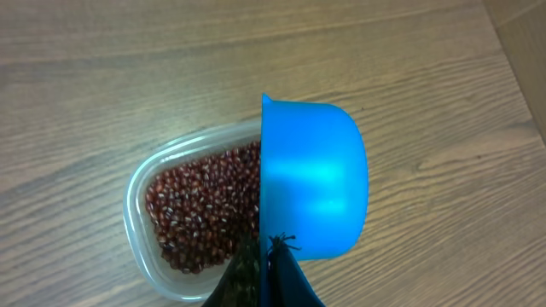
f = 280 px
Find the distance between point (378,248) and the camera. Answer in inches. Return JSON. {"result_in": 12.5}
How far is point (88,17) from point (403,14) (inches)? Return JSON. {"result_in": 15.8}
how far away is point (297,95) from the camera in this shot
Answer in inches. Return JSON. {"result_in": 12.7}
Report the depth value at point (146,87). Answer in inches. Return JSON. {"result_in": 10.9}
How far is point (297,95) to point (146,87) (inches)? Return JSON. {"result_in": 6.4}
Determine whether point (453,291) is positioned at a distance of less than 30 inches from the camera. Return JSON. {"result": true}
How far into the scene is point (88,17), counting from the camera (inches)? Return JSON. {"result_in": 10.8}
